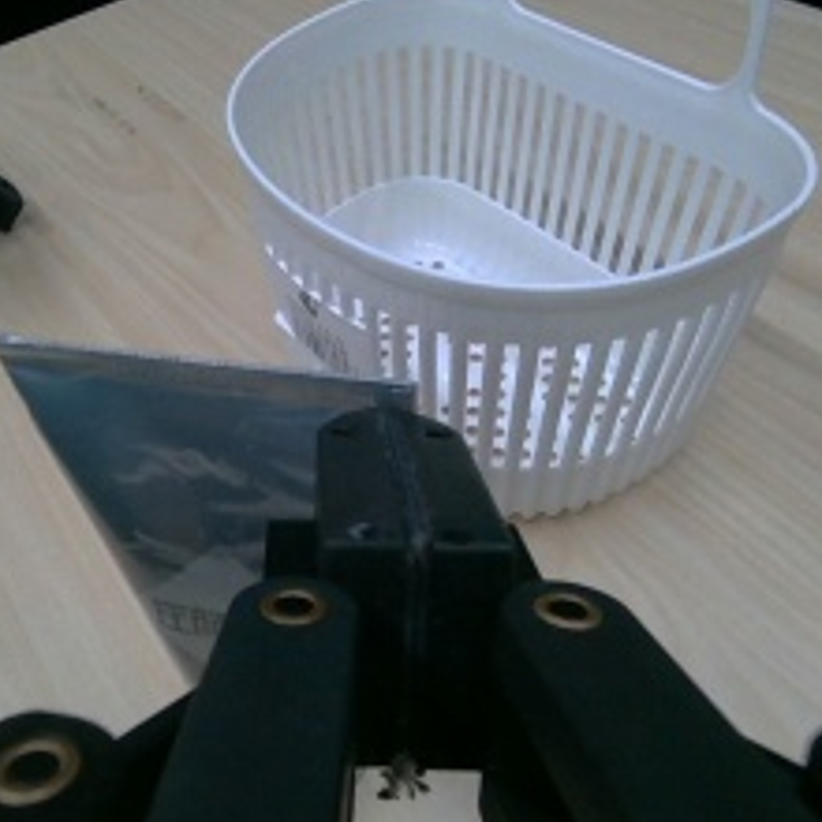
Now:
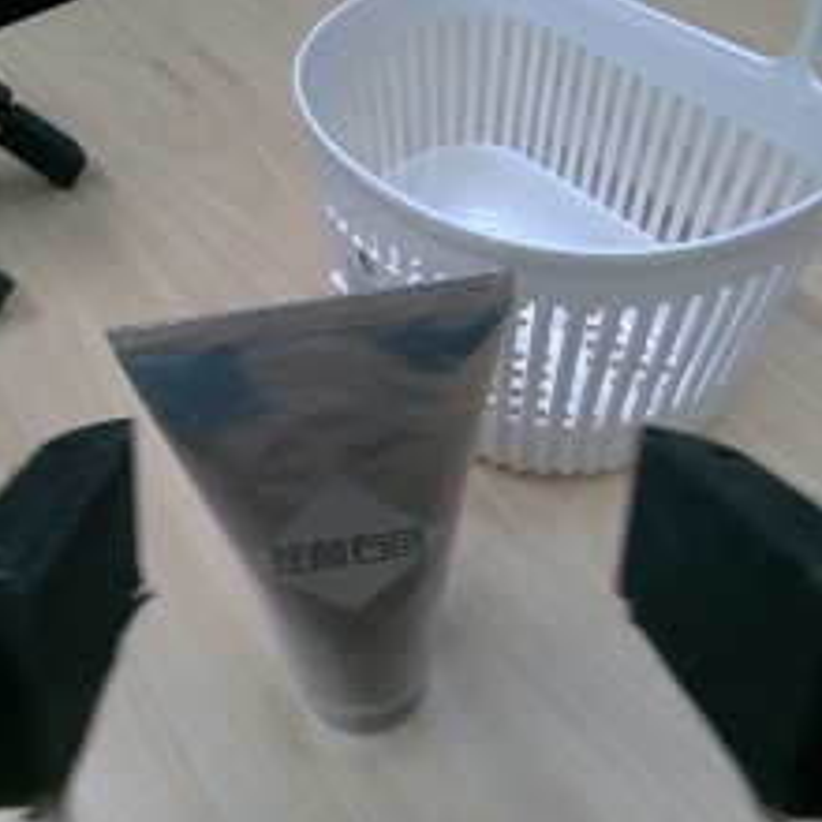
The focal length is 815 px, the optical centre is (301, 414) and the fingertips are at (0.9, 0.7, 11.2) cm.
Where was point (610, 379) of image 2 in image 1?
[568, 414]
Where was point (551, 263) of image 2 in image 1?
[497, 300]
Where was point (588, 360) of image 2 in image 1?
[544, 395]
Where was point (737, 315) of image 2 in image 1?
[695, 346]
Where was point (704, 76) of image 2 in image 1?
[648, 104]
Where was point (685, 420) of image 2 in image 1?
[648, 454]
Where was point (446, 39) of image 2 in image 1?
[387, 71]
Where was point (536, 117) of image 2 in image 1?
[481, 148]
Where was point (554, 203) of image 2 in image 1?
[504, 235]
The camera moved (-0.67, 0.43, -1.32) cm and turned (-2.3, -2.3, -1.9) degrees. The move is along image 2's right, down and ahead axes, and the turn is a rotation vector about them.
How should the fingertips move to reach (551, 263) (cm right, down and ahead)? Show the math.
In image 1: (497, 300)
Lens distortion: small
Corrected for the turn = (497, 300) rotated by (2.3, 2.3, 1.9) degrees = (538, 272)
Shift in x = 538 - 551 = -13 px
Pixels from centre = 538 - 301 = 237 px
Depth = (focal length · move right - pixels from centre · move ahead) / shift = (815 · (-0.67) - 237 · (-1.32)) / (-13) = (-546.05 - (-312.84)) / (-13) = -233.21 / (-13) = 17.9 cm
Right of the camera = (x - centre x) · depth / focal length = (551 - 301) · 17.9 / 815 = 5.5 cm
Down from the camera = (y - centre y) · depth / focal length = (263 - 414) · 17.9 / 815 = -3.3 cm
From the fingertips = (right, down, depth) - fingertips = (5.5, -3.3, 17.9) - (0.9, 0.7, 11.2) = (4.6, -4.0, 6.7) cm
Between the fingers? no
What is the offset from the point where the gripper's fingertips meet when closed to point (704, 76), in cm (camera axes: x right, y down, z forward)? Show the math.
In image 1: (648, 104)
Lens distortion: small
Corrected for the turn = (648, 104) rotated by (2.3, 2.3, 1.9) degrees = (704, 72)
Shift in y = 72 - 76 = -4 px, too small to triangulate
Depth ≈ 23.4 cm
Right of the camera ≈ 11.7 cm
Down from the camera ≈ -9.8 cm
From the fingertips = (right, down, depth) - fingertips = (11.7, -9.8, 23.4) - (0.9, 0.7, 11.2) = (10.8, -10.5, 12.2) cm
Between the fingers? no
